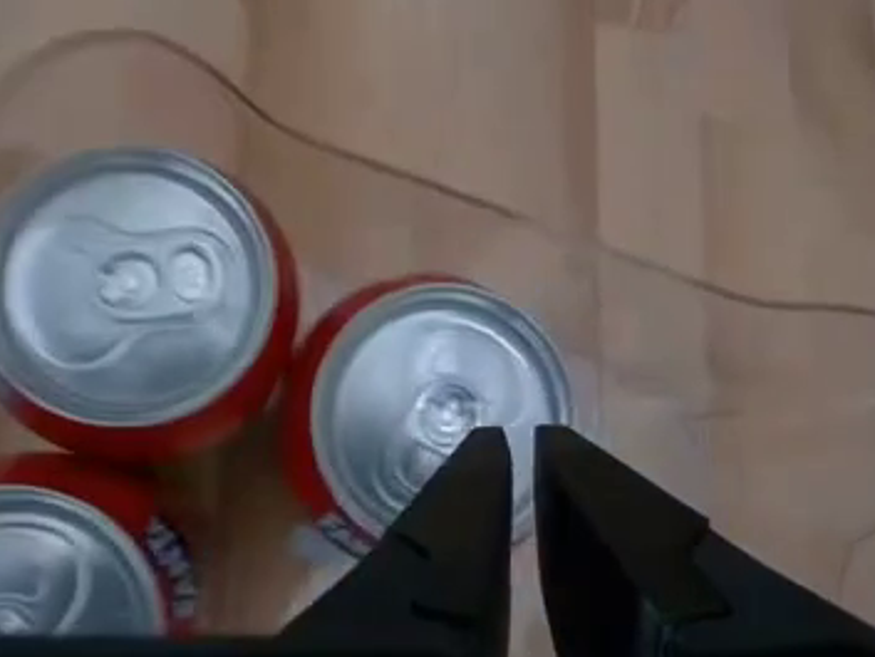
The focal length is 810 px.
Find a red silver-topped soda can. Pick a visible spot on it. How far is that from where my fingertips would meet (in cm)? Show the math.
Where the fingertips would meet: pixel (511, 465), depth ≈ 11.0 cm
Red silver-topped soda can: pixel (137, 276), depth ≈ 15.2 cm
Ahead = object depth - fingertip depth = 15.2 - 11.0 = 4.2 cm
Right of the fingertips ≈ -6.7 cm
Down from the fingertips ≈ -2.8 cm
Distance = √(ahead² + right² + down²) = √(4.2² + (-6.7)² + (-2.8)²) = 8.4 cm
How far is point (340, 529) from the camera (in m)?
0.162
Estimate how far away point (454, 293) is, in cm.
16.5
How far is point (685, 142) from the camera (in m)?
0.336
